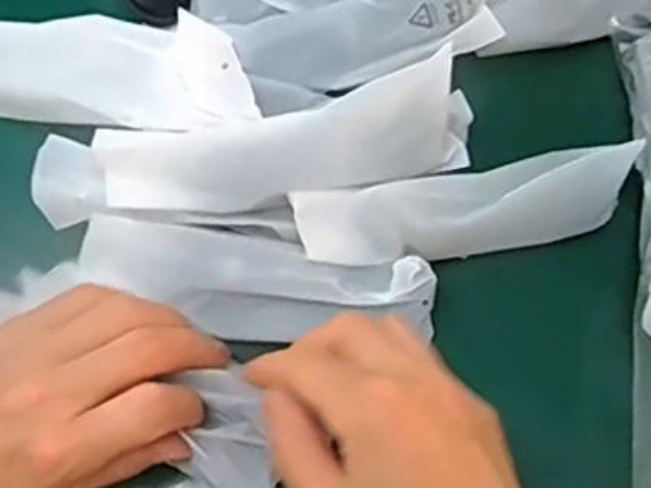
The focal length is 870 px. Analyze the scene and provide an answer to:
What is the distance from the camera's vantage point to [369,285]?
0.369 metres

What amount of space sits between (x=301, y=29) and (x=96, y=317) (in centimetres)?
16.8

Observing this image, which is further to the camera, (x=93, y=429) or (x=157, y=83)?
(x=157, y=83)

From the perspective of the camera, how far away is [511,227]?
38.9 centimetres

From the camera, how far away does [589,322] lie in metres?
0.406

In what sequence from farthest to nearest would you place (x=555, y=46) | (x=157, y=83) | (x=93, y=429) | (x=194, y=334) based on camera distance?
1. (x=555, y=46)
2. (x=157, y=83)
3. (x=194, y=334)
4. (x=93, y=429)

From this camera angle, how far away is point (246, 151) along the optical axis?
36.7 centimetres

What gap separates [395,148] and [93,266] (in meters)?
0.143

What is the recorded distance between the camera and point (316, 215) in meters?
0.359

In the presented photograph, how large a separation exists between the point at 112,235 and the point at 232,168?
0.065 metres

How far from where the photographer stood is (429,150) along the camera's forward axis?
380 mm

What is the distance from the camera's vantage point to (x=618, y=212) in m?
0.400

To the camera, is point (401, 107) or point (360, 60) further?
point (360, 60)

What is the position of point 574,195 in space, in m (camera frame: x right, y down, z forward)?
(0.111, -0.022, 0.385)

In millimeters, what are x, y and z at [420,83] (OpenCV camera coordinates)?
(41, -70, 373)

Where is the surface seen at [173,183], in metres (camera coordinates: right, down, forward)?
(-0.064, -0.025, 0.368)

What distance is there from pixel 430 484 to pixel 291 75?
8.45 inches

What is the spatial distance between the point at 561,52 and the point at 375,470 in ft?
0.861

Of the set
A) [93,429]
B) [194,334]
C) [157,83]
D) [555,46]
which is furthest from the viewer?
[555,46]

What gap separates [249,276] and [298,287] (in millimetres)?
21

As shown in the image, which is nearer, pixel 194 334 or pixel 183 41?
pixel 194 334

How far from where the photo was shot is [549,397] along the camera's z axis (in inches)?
16.04

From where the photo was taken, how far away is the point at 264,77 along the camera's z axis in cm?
41.2
